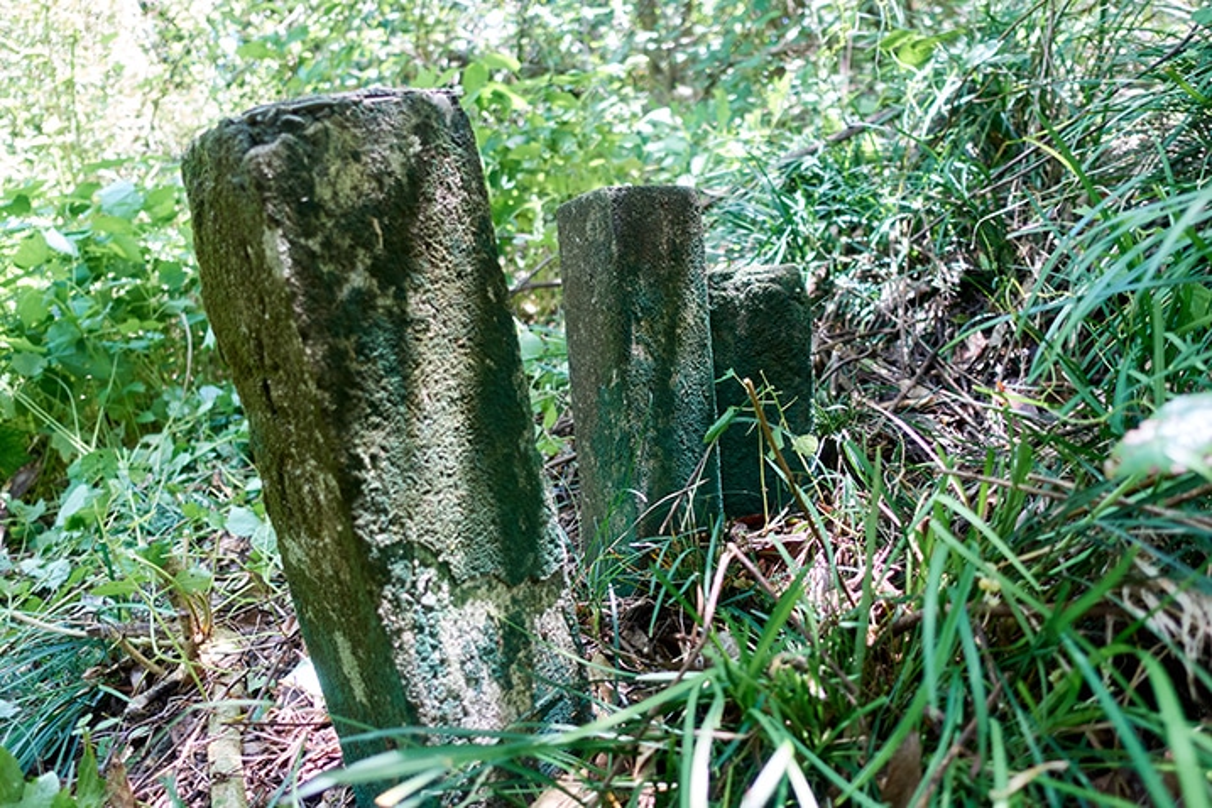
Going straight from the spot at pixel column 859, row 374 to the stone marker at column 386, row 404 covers 1.01 meters.
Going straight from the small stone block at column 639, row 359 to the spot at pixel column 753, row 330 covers 0.17 meters.
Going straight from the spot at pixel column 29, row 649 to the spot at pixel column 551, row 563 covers 0.84 meters.
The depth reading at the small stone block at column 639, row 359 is 1.39 meters.
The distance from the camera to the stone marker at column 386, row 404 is 1.01 meters.
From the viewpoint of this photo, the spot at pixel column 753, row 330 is 1.49 meters away.
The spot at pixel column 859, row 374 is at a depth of 1.86 meters.
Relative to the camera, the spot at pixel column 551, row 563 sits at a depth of 1.15 meters.
